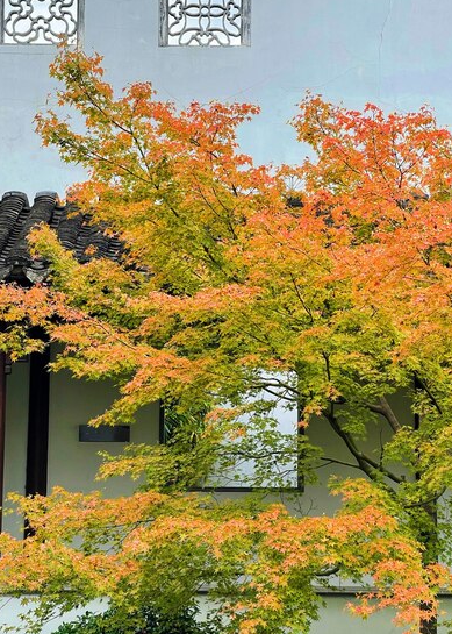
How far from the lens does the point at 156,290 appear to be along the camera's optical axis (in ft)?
27.4

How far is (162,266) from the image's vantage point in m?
7.97

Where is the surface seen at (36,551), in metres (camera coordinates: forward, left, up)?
(7.50, 1.38, -1.71)

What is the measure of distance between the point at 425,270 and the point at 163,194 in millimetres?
1970

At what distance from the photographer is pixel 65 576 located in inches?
295

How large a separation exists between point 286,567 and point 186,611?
110 inches

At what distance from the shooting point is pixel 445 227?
6699 mm

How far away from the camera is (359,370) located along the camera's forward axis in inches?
305

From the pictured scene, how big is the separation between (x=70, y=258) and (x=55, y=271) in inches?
7.1

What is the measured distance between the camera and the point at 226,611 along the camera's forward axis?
6884 mm

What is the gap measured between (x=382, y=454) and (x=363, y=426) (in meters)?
0.28

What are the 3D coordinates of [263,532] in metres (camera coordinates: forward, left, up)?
(7.04, -0.25, -1.47)

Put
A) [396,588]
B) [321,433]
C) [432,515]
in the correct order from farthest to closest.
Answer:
[321,433]
[432,515]
[396,588]

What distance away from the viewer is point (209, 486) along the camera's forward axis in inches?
439

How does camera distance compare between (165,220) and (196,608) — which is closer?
(165,220)

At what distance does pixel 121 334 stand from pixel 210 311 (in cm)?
108

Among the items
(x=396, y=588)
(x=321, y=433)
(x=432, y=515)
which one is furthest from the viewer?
(x=321, y=433)

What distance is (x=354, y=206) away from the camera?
766cm

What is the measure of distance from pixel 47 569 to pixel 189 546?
1096 millimetres

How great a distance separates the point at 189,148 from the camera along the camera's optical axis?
7.45m

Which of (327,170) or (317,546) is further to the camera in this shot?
(327,170)

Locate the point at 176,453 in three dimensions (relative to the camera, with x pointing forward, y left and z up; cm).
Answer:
(856, 42, -113)
